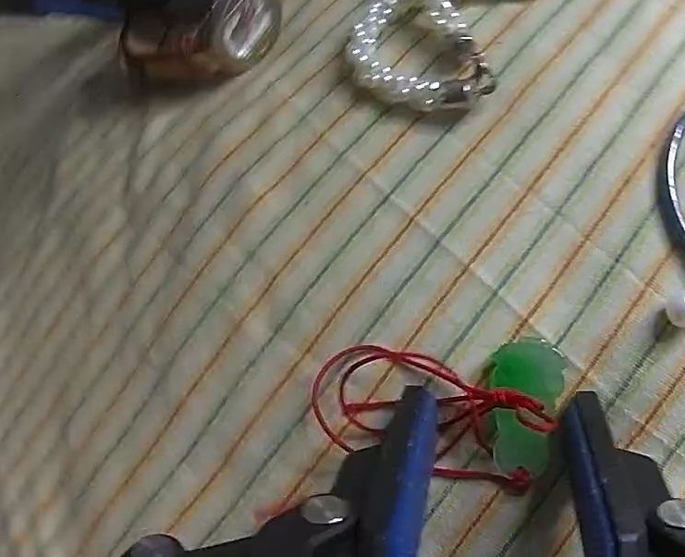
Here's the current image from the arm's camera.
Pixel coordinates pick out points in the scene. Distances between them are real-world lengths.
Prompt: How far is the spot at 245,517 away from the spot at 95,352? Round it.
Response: Approximately 7 cm

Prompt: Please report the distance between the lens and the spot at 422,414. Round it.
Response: Approximately 11 cm

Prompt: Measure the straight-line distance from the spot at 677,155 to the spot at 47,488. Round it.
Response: Approximately 20 cm

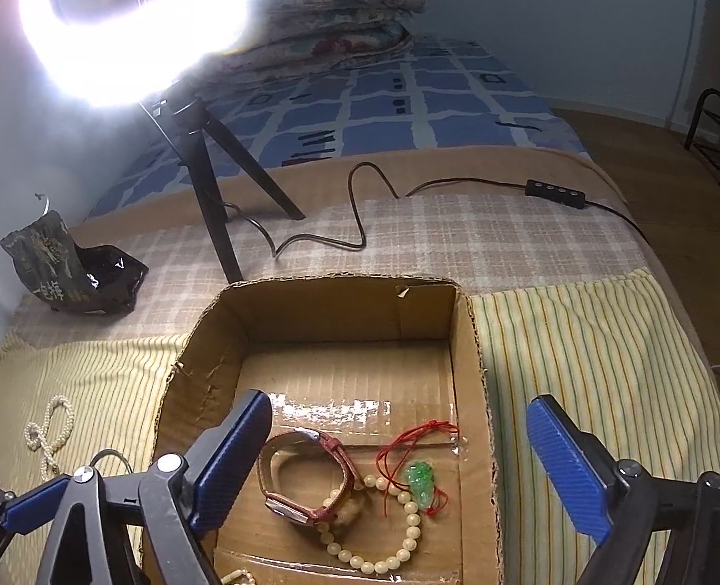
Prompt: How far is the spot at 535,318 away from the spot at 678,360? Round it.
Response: Approximately 13 cm

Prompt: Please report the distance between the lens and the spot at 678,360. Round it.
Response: Approximately 17 cm

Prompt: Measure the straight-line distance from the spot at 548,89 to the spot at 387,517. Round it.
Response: Approximately 172 cm

